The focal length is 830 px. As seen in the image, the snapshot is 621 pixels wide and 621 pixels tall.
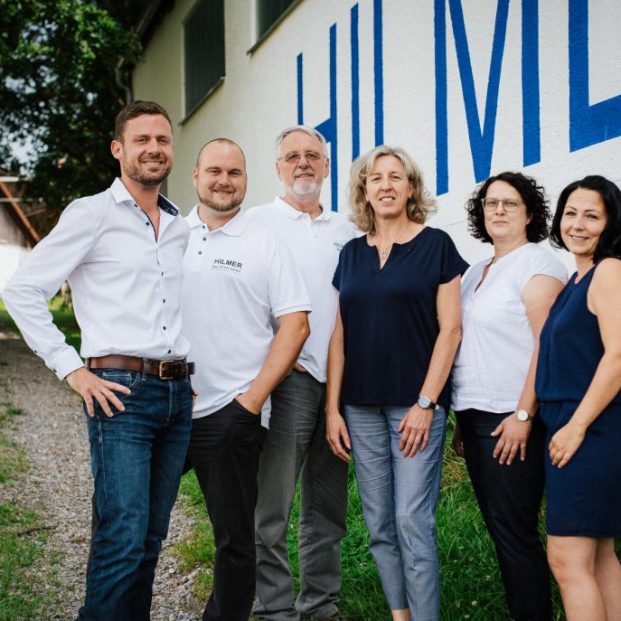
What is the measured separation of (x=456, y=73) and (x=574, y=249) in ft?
11.1

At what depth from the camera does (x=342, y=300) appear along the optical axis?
3.21 m

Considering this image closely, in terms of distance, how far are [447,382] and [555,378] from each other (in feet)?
1.81

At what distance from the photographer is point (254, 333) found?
3170mm

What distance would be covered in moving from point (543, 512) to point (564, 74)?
7.89 ft

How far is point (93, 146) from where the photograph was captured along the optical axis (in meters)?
15.3

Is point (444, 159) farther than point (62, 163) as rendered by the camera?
No

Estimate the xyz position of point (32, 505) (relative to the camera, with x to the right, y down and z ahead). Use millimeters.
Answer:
(-1876, 1321, 5542)

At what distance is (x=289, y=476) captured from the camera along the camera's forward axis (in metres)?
3.34

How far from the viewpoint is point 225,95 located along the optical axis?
11.6m

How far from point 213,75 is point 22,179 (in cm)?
525

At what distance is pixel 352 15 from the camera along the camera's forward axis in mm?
7587

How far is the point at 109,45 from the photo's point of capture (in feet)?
40.7

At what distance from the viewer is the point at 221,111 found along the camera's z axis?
1177 cm

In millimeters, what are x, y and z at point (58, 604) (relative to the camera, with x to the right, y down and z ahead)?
(-1201, 1399, 3880)

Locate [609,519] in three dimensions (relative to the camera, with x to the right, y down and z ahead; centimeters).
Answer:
(91, 63, 247)

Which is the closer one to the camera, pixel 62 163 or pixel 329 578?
pixel 329 578

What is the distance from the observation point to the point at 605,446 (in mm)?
2469

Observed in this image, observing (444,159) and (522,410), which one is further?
(444,159)

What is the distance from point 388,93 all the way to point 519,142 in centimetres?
199

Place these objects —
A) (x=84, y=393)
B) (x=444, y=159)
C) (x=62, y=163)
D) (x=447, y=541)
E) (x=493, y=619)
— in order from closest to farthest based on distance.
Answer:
(x=84, y=393), (x=493, y=619), (x=447, y=541), (x=444, y=159), (x=62, y=163)

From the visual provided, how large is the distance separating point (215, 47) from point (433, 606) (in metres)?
10.5

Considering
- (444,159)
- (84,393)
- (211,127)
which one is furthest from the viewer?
(211,127)
